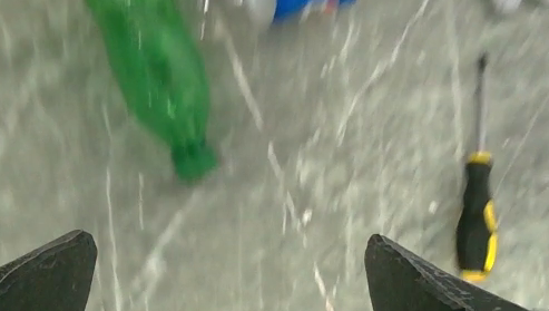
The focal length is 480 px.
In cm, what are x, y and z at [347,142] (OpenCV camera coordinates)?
(5.9, -1.0, 39.7)

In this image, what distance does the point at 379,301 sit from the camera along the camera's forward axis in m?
0.134

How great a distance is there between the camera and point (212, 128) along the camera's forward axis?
1.203 ft

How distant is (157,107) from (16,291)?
23.0cm

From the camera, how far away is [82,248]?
0.442ft

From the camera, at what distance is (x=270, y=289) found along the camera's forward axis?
0.353 meters

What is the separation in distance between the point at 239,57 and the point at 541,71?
290 millimetres

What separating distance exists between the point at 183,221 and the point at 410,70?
23.4 cm

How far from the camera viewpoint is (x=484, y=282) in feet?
1.329

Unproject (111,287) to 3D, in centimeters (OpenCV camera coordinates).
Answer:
(-11.3, 9.1, 32.3)

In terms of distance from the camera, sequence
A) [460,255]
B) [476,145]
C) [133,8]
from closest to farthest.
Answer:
[133,8] → [460,255] → [476,145]

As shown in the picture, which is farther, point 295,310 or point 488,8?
point 488,8

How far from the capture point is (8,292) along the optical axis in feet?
0.300

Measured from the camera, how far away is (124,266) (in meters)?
0.328

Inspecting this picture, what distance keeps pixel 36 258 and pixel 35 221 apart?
234 millimetres

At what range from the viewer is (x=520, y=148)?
443 mm

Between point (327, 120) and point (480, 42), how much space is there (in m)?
0.173

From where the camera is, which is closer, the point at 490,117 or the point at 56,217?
the point at 56,217

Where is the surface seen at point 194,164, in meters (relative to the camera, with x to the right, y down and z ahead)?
(-0.056, 0.006, 0.330)

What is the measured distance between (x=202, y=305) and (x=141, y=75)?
0.166 m

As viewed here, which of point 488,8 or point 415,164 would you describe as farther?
point 488,8

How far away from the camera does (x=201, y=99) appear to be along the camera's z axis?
33.2 centimetres

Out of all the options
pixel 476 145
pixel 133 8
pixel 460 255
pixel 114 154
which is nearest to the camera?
pixel 133 8
